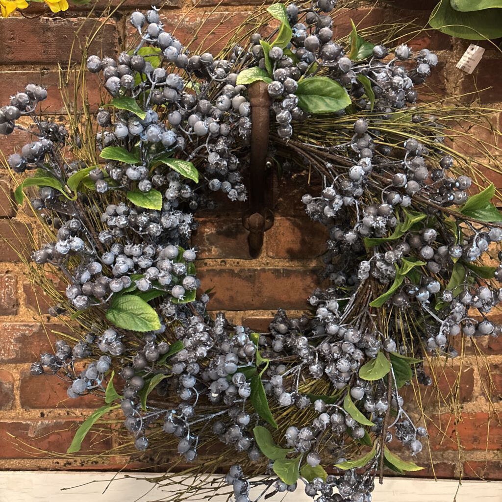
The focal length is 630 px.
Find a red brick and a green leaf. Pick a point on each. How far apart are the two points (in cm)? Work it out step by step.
Red brick: at (258, 288), depth ≈ 90.0 cm
Green leaf: at (398, 229), depth ≈ 69.0 cm
Gap in the image plane ≈ 17.0 cm
Depth gap = 90.0 - 69.0 = 21.0 cm
Total distance = sqrt(gap in the image plane^2 + depth gap^2) = sqrt(17.0^2 + 21.0^2) = 27.0 cm
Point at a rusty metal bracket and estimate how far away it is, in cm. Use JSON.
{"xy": [259, 168], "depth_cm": 74.7}
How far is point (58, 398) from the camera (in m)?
0.930
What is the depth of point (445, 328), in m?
0.720
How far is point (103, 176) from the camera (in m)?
0.695
